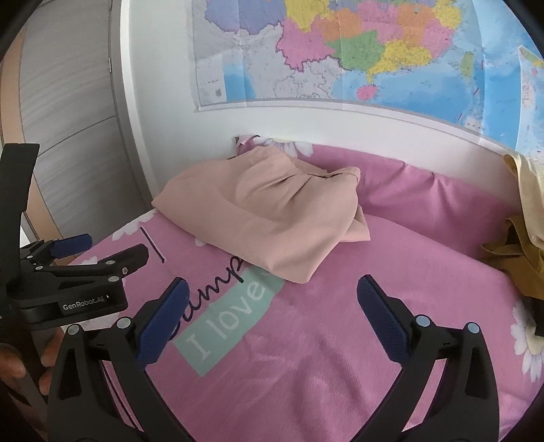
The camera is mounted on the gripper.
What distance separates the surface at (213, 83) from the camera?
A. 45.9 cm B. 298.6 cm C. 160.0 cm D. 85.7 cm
A

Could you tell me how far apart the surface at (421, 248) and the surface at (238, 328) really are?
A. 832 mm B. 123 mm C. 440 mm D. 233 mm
D

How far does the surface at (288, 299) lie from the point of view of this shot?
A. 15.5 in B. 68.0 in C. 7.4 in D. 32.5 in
C

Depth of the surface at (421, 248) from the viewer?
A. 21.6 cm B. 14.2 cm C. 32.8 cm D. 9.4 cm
A

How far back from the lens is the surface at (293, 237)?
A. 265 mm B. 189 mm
B

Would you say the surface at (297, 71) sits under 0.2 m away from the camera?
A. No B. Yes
A

